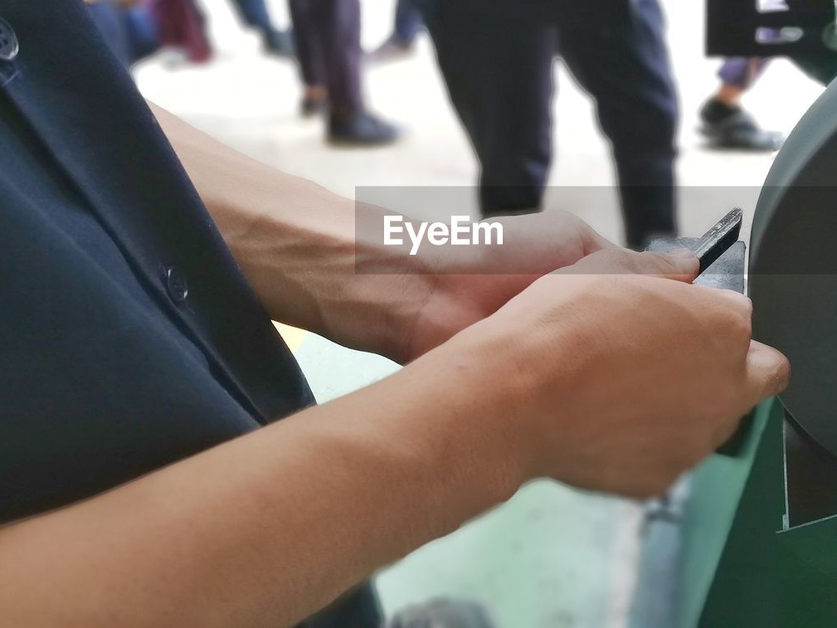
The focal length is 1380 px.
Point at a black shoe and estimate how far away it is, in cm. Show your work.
Location: (737, 129)
Edges: (699, 113), (781, 146)
Span in pixels = sqrt((781 - 699)^2 + (146 - 113)^2) = 88 px
Actual span: about 22.0 cm
Depth = focal length * actual span / span in pixels = 1380 * 22.0 / 88 = 345.0 cm
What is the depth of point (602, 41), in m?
3.894
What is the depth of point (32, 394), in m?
1.732
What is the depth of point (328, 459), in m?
1.742
